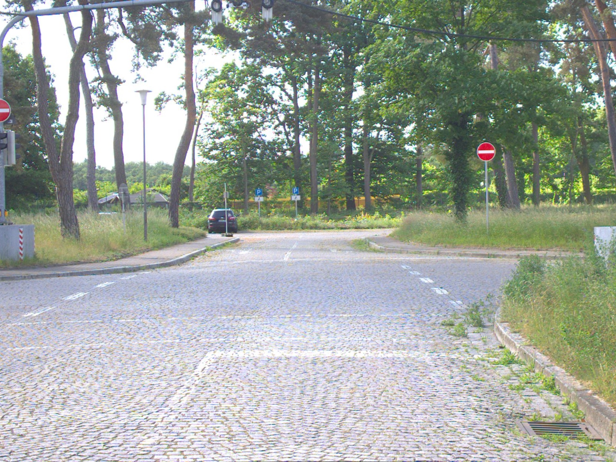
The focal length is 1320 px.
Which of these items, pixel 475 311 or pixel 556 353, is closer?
pixel 556 353

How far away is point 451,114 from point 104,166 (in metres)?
15.9

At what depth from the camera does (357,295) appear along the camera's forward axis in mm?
21445

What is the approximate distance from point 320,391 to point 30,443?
2909 millimetres

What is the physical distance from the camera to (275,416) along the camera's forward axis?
9.46 metres

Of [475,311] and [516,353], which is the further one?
[475,311]

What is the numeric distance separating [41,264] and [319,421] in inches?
979

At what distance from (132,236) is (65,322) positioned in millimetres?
24393

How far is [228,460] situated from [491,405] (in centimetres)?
305

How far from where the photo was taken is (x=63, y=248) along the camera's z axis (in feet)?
128

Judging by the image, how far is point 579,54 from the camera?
77.9m

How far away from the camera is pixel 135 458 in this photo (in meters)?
7.84

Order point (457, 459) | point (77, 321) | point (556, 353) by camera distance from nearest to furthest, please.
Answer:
point (457, 459), point (556, 353), point (77, 321)

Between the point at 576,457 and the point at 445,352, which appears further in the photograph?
the point at 445,352

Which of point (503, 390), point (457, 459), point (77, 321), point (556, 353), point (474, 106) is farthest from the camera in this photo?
point (474, 106)

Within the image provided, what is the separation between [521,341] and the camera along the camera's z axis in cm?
1371

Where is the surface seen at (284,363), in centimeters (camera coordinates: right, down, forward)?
(-22, 126, 1258)

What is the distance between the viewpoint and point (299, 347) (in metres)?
14.1

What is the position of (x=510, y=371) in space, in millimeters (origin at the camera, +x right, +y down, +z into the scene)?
(1911, 1318, 12455)

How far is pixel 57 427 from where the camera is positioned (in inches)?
360

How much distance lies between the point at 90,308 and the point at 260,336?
561cm

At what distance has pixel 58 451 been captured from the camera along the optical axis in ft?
26.8

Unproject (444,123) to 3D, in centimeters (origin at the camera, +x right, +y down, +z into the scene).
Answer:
(505, -394, 4856)
